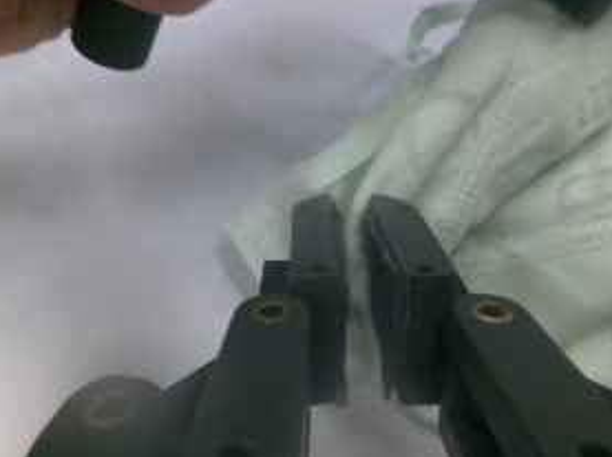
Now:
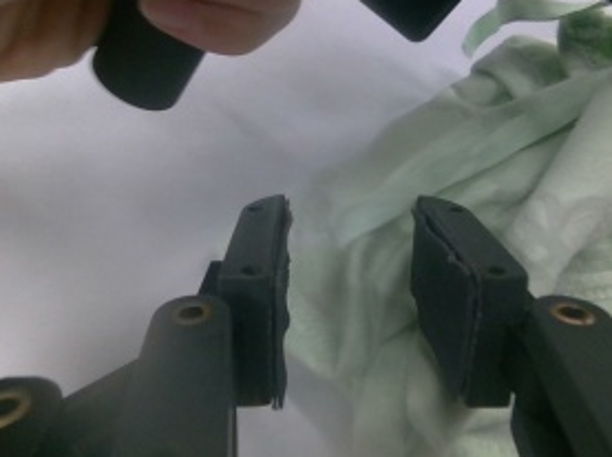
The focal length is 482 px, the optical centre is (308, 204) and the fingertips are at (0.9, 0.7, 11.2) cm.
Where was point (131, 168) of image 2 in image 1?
[119, 150]
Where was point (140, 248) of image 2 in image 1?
[135, 224]
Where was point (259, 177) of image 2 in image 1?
[239, 149]
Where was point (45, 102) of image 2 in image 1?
[36, 95]
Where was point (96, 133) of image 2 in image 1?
[85, 120]
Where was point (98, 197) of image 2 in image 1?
[91, 178]
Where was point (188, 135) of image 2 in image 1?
[167, 114]
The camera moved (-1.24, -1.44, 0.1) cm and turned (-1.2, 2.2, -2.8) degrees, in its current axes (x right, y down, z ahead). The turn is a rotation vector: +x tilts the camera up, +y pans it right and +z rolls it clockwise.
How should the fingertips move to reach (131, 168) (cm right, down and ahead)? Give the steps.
Same point in image 1: (119, 150)
Lens distortion: small
Without the rotation = (119, 150) rotated by (1.2, -2.2, 2.8) degrees = (100, 129)
Disparity in y = 129 - 168 = -39 px
Pixels from centre = 129 - 204 = -75 px
Depth = (focal length * move down - pixels from centre * move ahead) / disparity = (482 * (-1.44) - (-75) * 0.1) / (-39) = (-694.08 - (-7.5)) / (-39) = -686.58 / (-39) = 17.6 cm
Right of the camera = (x - centre x) * depth / focal length = (131 - 308) * 17.6 / 482 = -6.5 cm
Down from the camera = (y - centre y) * depth / focal length = (168 - 204) * 17.6 / 482 = -1.3 cm
From the fingertips = (right, down, depth) - fingertips = (-6.5, -1.3, 17.6) - (0.9, 0.7, 11.2) = (-7.4, -2.0, 6.4) cm
Between the fingers? no
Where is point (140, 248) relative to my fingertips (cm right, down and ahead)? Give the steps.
Same point in image 1: (135, 224)
Lens distortion: small
Without the rotation = (135, 224) rotated by (1.2, -2.2, 2.8) degrees = (113, 205)
Disparity in y = 205 - 248 = -43 px
Pixels from centre = 205 - 204 = 1 px
Depth = (focal length * move down - pixels from centre * move ahead) / disparity = (482 * (-1.44) - 1 * 0.1) / (-43) = (-694.08 - 0.1) / (-43) = -694.18 / (-43) = 16.1 cm
Right of the camera = (x - centre x) * depth / focal length = (140 - 308) * 16.1 / 482 = -5.6 cm
Down from the camera = (y - centre y) * depth / focal length = (248 - 204) * 16.1 / 482 = 1.5 cm
From the fingertips = (right, down, depth) - fingertips = (-5.6, 1.5, 16.1) - (0.9, 0.7, 11.2) = (-6.5, 0.8, 4.9) cm
Between the fingers? no
